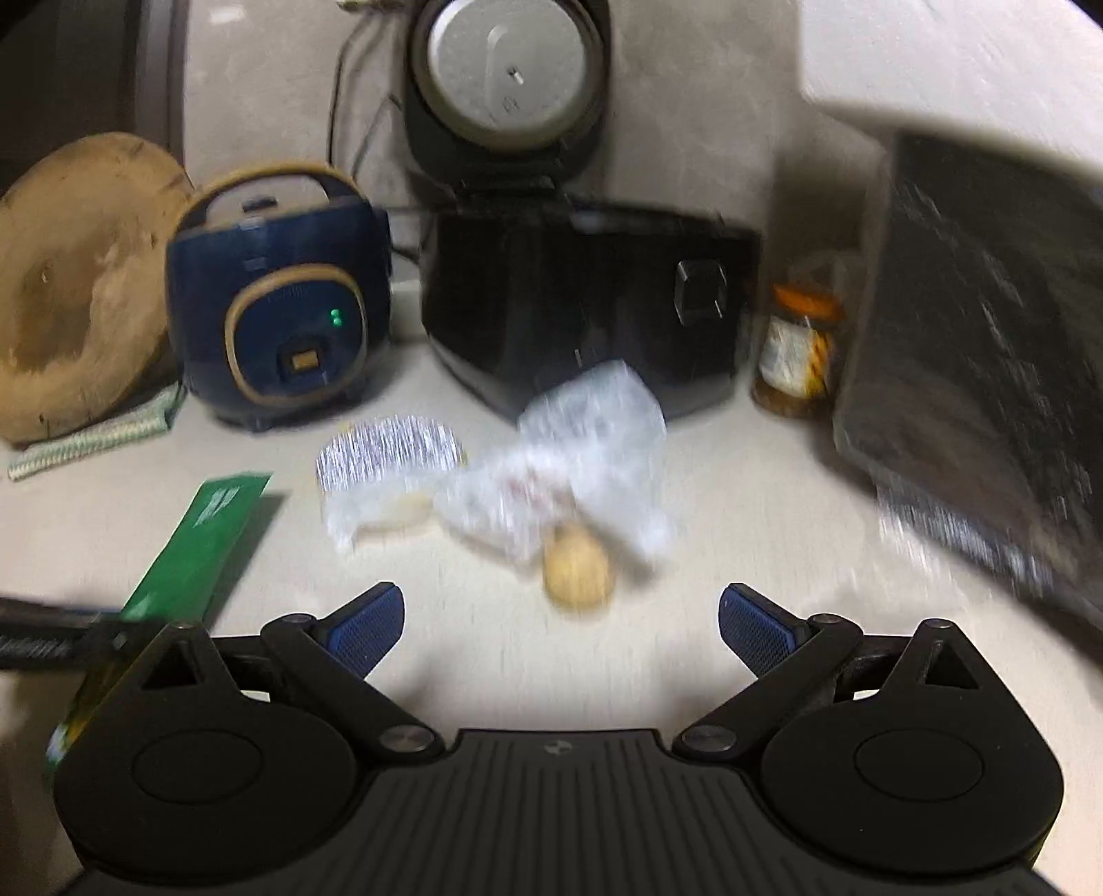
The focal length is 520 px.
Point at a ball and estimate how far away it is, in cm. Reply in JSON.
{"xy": [578, 562], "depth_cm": 24.9}
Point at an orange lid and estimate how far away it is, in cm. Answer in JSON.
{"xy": [808, 302], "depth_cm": 40.1}
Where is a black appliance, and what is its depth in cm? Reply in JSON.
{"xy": [587, 297], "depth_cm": 33.5}
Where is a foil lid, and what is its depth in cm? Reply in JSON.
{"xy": [387, 449], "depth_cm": 37.6}
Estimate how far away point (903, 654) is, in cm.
7.1
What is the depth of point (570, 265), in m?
0.326
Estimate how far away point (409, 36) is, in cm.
38.0
